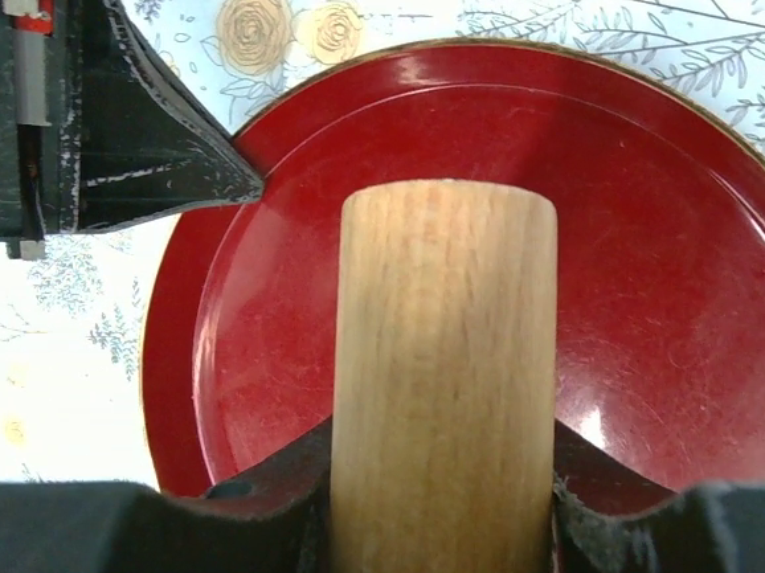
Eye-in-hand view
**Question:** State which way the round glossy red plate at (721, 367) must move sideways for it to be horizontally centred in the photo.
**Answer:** left

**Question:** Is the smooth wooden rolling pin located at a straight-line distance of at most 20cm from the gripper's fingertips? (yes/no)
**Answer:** yes

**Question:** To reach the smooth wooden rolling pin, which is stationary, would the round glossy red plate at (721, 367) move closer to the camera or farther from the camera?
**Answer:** closer

